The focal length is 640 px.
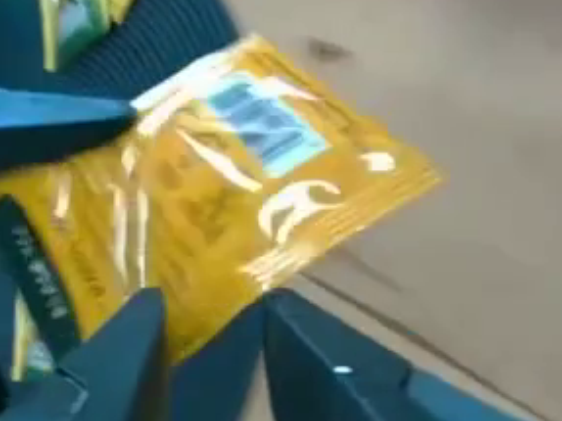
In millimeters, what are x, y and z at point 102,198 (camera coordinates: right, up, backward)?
(-36, 2, -125)

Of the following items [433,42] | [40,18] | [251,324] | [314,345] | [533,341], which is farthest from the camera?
[40,18]

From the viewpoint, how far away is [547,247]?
0.681ft

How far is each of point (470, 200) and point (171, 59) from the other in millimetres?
162

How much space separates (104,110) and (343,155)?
51mm

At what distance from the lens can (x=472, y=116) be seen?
0.736 ft

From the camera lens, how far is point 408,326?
23.0 cm

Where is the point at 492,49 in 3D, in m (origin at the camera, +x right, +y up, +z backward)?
(0.067, 0.052, -0.223)

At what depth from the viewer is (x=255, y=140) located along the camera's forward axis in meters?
0.125

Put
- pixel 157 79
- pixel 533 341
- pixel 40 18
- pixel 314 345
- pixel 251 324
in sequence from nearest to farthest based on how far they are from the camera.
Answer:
1. pixel 314 345
2. pixel 533 341
3. pixel 251 324
4. pixel 157 79
5. pixel 40 18

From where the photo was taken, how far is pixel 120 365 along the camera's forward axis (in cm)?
7.3

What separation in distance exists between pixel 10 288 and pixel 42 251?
0.274 meters

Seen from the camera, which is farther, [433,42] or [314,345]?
[433,42]

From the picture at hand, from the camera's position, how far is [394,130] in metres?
0.240

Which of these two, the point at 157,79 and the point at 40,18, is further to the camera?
the point at 40,18

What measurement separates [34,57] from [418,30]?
255 mm

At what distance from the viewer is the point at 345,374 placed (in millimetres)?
77

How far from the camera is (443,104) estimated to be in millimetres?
231

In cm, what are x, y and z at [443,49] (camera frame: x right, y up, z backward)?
(5.4, 5.5, -23.3)

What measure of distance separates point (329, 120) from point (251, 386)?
16.5 centimetres

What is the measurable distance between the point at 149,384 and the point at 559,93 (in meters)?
0.175

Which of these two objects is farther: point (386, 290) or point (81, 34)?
point (81, 34)

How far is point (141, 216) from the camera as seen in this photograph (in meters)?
0.121
